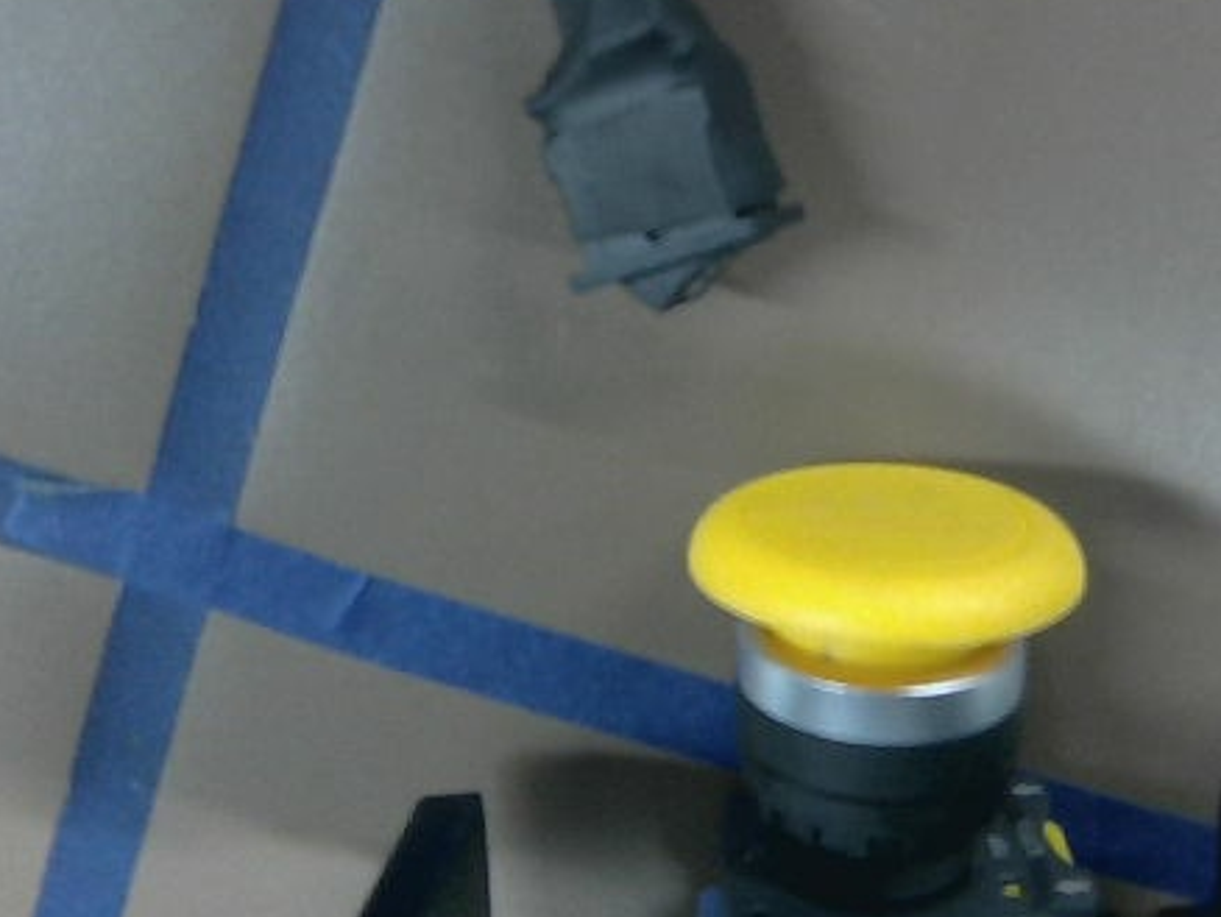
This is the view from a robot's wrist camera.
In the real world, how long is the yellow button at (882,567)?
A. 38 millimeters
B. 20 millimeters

A

